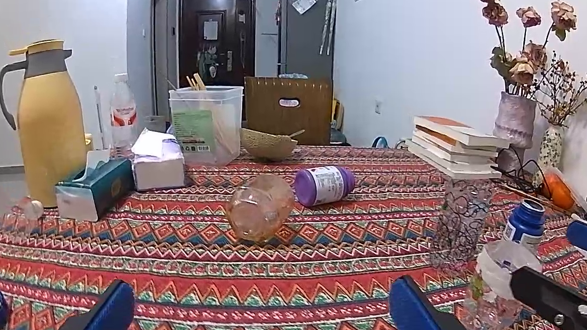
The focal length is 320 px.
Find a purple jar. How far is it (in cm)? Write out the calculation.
Pixel: (323, 184)
Edges: (321, 167), (328, 203)
Size in pixels = √((328 - 321)² + (203 - 167)²) = 37 px
Actual size ≈ 6.2 cm
Depth = focal length × actual size / size in pixels = 320 × 6.2 / 37 = 53.6 cm
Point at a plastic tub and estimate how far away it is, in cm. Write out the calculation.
Pixel: (203, 124)
Edges: (203, 164), (206, 89)
Size in pixels = √((206 - 203)² + (164 - 89)²) = 75 px
Actual size ≈ 17.3 cm
Depth = focal length × actual size / size in pixels = 320 × 17.3 / 75 = 73.8 cm
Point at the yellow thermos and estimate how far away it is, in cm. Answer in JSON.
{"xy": [48, 124], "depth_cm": 46.6}
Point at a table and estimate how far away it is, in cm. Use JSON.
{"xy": [238, 300], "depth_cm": 32.9}
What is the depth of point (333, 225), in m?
0.483
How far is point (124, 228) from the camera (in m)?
0.456
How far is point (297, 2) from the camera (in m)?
2.823
